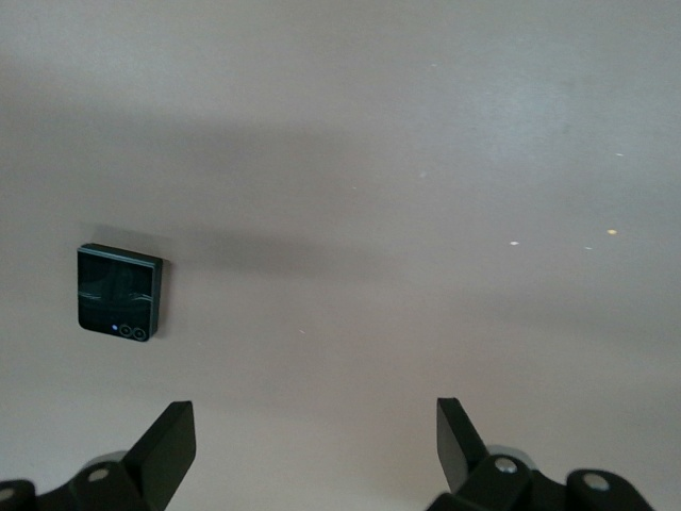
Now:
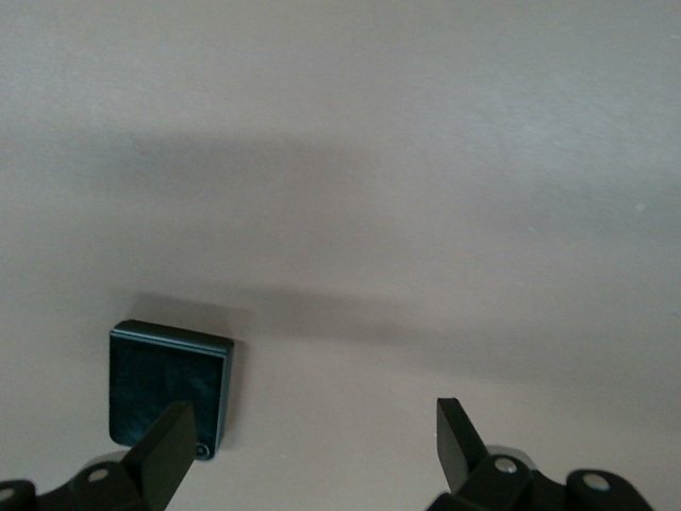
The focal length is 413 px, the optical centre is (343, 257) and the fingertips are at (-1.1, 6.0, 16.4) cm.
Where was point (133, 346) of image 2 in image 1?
[93, 258]
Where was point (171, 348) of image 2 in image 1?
[117, 261]
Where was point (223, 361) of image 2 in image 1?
[153, 271]
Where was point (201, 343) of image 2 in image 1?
[139, 259]
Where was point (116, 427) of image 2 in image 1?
[83, 316]
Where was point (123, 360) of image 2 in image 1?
[87, 268]
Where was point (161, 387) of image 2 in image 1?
[112, 288]
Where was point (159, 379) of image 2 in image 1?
[110, 282]
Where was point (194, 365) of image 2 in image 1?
[132, 273]
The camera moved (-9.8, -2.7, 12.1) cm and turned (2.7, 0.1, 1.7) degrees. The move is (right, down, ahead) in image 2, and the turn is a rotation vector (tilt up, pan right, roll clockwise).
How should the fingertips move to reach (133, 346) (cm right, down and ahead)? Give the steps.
In image 1: (93, 258)
Lens distortion: small
Corrected for the turn = (93, 258) rotated by (-2.7, -0.1, -1.7) degrees = (92, 285)
Parallax in y = 285 − 346 = -61 px
Pixels from centre = 285 − 257 = 28 px
Depth = (focal length × move down − pixels from centre × move ahead) / parallax = (413 × (-2.7) − 28 × 12.1) / (-61) = (-1115.1 − 338.8) / (-61) = -1453.9 / (-61) = 23.8 cm
Right of the camera = (x − centre x) × depth / focal length = (133 − 343) × 23.8 / 413 = -12.1 cm
Down from the camera = (y − centre y) × depth / focal length = (346 − 257) × 23.8 / 413 = 5.1 cm
From the fingertips = (right, down, depth) − fingertips = (-12.1, 5.1, 23.8) − (-1.1, 6.0, 16.4) = (-11.0, -0.9, 7.4) cm
Between the fingers? no
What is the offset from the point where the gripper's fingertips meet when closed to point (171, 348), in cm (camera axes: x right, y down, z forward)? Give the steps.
In image 1: (117, 261)
Lens distortion: small
Corrected for the turn = (117, 261) rotated by (-2.7, -0.1, -1.7) degrees = (116, 287)
Parallax in y = 287 − 348 = -61 px
Pixels from centre = 287 − 257 = 30 px
Depth = (focal length × move down − pixels from centre × move ahead) / parallax = (413 × (-2.7) − 30 × 12.1) / (-61) = (-1115.1 − 363) / (-61) = -1478.1 / (-61) = 24.2 cm
Right of the camera = (x − centre x) × depth / focal length = (171 − 343) × 24.2 / 413 = -10.1 cm
Down from the camera = (y − centre y) × depth / focal length = (348 − 257) × 24.2 / 413 = 5.3 cm
From the fingertips = (right, down, depth) − fingertips = (-10.1, 5.3, 24.2) − (-1.1, 6.0, 16.4) = (-9.0, -0.7, 7.8) cm
Between the fingers? no
